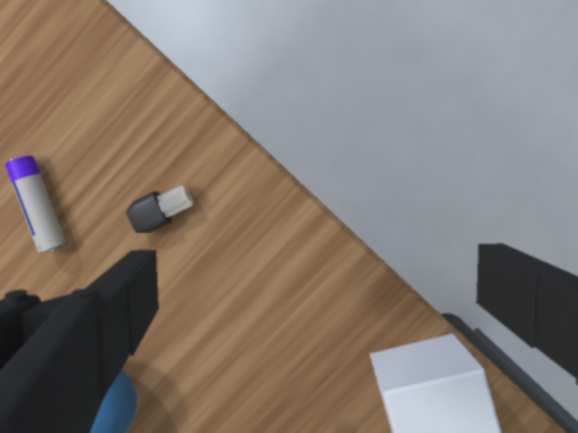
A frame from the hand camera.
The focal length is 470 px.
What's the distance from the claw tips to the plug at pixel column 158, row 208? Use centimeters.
11
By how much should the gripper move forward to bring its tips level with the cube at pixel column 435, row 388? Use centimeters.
3
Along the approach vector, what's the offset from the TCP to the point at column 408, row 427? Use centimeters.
3
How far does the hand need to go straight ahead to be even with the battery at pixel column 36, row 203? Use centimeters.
9
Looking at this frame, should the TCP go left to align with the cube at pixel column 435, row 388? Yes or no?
No.
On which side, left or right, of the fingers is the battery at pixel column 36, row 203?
left
